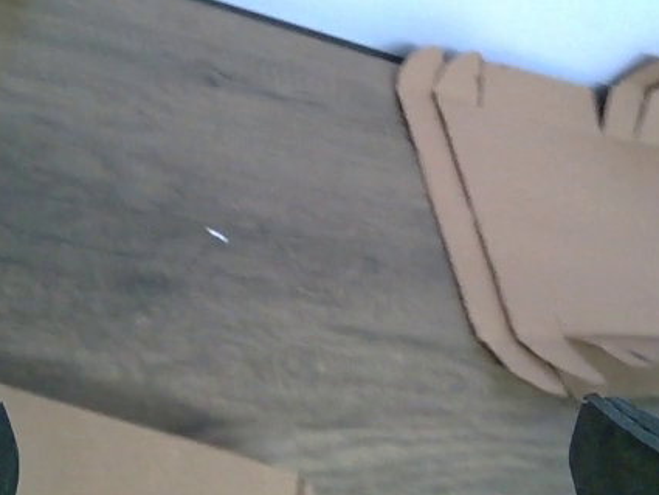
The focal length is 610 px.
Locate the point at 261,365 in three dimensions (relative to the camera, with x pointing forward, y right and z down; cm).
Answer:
(37.8, -4.3, 7.3)

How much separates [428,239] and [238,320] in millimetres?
191

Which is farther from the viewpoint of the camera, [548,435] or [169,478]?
[548,435]

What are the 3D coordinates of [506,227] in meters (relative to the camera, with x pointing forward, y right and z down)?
(0.552, 0.156, -0.019)

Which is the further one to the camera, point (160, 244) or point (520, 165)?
point (520, 165)

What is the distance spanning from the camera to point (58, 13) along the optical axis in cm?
43.8

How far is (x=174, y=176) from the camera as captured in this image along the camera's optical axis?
0.417 metres

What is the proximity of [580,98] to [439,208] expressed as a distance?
307 mm

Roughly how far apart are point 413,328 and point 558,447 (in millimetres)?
138

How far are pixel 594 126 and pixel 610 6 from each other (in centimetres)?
13.7

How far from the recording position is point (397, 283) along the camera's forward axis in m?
0.465

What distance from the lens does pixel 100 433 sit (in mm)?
256

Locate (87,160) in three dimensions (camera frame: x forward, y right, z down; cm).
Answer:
(38.9, -16.0, -5.7)

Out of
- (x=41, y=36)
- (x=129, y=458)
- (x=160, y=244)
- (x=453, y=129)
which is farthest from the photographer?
(x=453, y=129)

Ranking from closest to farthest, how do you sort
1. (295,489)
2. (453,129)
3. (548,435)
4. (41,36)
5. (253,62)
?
1. (295,489)
2. (41,36)
3. (548,435)
4. (253,62)
5. (453,129)

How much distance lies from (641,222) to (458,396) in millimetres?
353

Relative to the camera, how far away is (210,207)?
41.8 cm

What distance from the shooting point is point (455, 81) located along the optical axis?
61.5cm

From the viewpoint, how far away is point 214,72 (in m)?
0.486

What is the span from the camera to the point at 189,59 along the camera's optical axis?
0.480 metres

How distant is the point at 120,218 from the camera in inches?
14.99

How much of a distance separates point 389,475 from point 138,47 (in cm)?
35.9

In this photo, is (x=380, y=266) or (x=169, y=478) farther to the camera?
(x=380, y=266)
